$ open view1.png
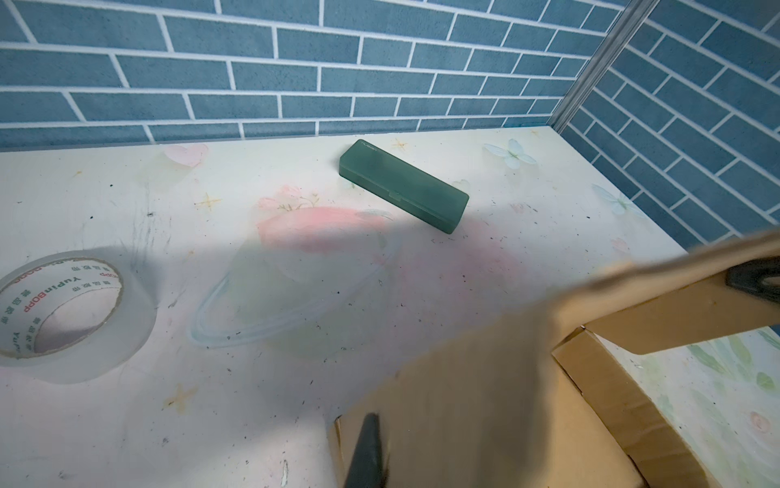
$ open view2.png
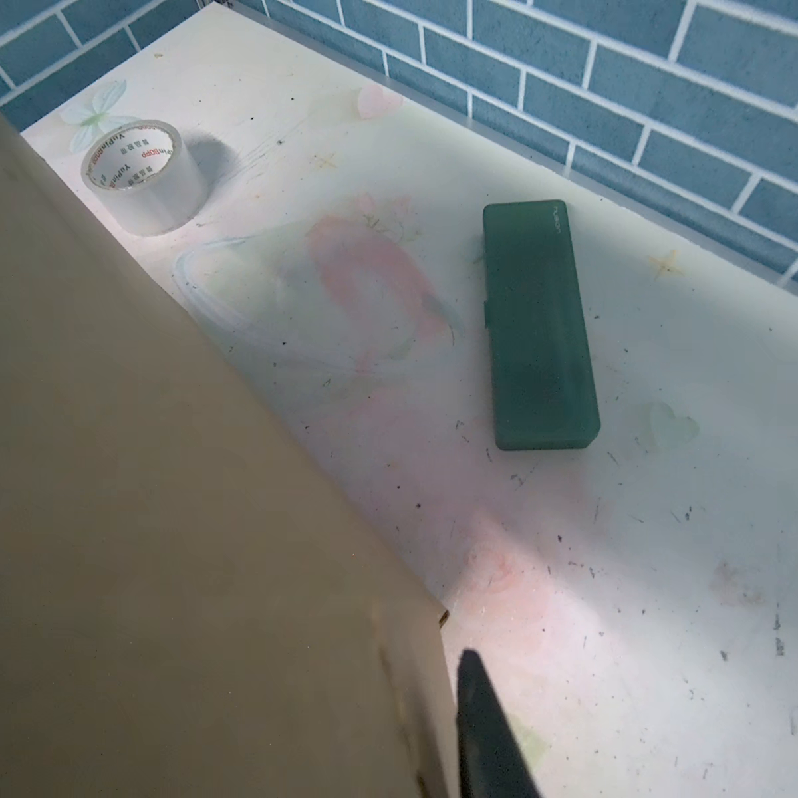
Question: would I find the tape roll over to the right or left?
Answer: left

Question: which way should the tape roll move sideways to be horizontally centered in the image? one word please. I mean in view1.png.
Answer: right

